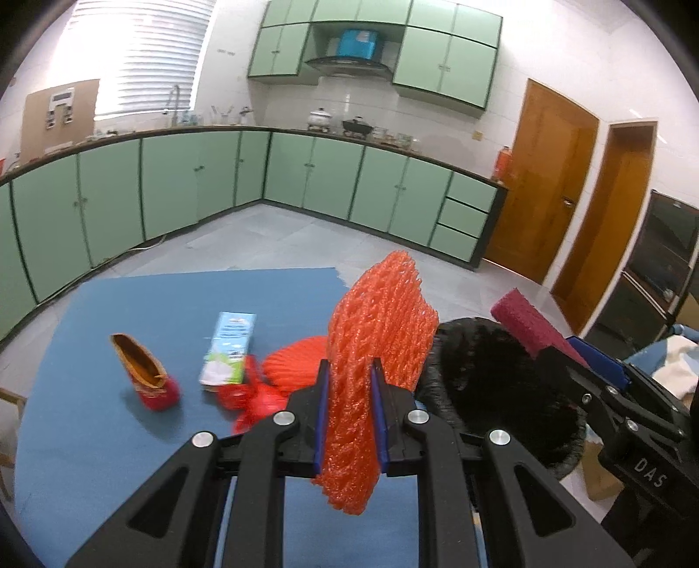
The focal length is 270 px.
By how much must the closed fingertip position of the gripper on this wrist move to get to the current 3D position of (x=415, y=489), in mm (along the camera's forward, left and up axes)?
(89, -69, -164)

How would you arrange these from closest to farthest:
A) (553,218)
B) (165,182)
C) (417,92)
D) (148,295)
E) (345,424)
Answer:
(345,424), (148,295), (165,182), (417,92), (553,218)

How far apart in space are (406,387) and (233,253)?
64.10 inches

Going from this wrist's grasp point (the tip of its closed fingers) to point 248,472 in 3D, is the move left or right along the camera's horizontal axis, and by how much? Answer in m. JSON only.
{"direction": "left", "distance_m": 0.025}

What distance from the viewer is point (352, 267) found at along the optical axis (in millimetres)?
1672

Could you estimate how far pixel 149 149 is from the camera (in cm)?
104.6

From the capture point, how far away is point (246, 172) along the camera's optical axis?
1.998 meters

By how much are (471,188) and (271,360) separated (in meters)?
1.980

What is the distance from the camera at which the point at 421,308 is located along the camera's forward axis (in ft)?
0.473

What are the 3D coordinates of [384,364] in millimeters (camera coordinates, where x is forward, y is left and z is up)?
(118, -16, -30)

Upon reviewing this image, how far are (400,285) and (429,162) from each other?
200.3cm

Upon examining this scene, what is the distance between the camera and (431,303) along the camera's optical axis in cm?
150.6

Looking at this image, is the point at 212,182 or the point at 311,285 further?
the point at 212,182

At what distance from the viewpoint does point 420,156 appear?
1774 millimetres

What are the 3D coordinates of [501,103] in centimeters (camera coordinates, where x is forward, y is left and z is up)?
(164.5, -138.0, 175.8)

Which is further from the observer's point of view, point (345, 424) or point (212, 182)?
point (212, 182)

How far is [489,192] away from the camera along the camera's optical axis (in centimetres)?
170.1

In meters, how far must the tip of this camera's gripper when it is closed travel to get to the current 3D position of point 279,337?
0.256

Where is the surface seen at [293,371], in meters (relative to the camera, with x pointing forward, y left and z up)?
(0.269, 0.058, -0.077)

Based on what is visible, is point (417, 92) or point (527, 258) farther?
point (527, 258)

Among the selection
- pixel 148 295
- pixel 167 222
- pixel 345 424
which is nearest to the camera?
pixel 345 424

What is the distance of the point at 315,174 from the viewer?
2.115 m

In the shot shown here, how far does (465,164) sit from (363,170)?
3.235 ft

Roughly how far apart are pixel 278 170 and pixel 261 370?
2336 mm

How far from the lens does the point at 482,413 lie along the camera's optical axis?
19.90 inches

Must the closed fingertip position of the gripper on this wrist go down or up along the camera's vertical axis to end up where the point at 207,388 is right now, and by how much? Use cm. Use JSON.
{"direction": "down", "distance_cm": 6.5}

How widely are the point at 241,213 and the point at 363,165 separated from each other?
1104 mm
